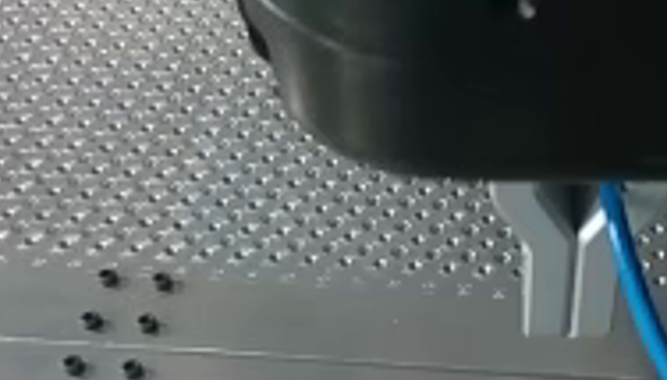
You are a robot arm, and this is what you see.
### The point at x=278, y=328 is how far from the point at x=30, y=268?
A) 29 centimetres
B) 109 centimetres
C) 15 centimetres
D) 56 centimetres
C

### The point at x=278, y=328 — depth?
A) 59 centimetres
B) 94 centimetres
A

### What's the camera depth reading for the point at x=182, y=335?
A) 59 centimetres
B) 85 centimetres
A

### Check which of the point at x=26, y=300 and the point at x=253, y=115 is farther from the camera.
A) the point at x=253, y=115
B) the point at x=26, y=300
A

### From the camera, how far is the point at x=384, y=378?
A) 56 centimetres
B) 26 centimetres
A

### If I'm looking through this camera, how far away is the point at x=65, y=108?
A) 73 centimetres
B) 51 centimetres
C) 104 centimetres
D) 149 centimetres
A

